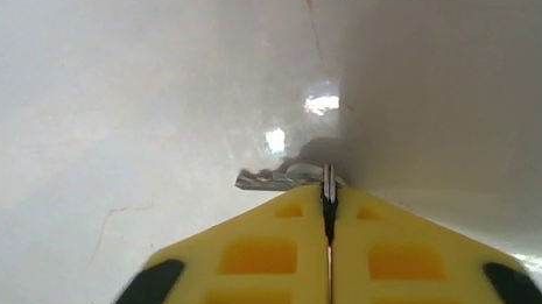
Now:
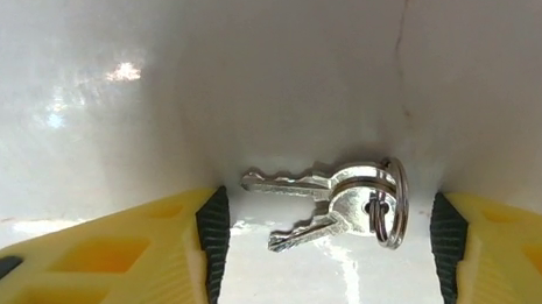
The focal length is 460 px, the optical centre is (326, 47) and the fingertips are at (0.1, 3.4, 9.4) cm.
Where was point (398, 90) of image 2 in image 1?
[329, 88]
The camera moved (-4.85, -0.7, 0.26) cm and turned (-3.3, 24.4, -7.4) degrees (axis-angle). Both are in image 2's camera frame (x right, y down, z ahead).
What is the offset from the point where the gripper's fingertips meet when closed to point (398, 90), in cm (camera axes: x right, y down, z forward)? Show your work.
Match in image 1: (329, 88)
Lens distortion: small
With the camera's turn undone = (329, 88) rotated by (3.3, -24.4, 7.4) degrees = (118, 50)
Parallax in x = 118 - 398 = -280 px
Pixels from centre = 118 - 326 = -208 px
Depth = (focal length * move right - pixels from centre * move ahead) / parallax = (460 * (-4.85) - (-208) * 0.26) / (-280) = (-2231 - (-54.08)) / (-280) = -2176.92 / (-280) = 7.8 cm
Right of the camera = (x - centre x) * depth / focal length = (398 - 326) * 7.8 / 460 = 1.2 cm
Down from the camera = (y - centre y) * depth / focal length = (90 - 47) * 7.8 / 460 = 0.7 cm
From the fingertips = (right, down, depth) - fingertips = (1.2, 0.7, 7.8) - (0.1, 3.4, 9.4) = (1.1, -2.7, -1.6) cm
Would closing now pinch that exact spot? no
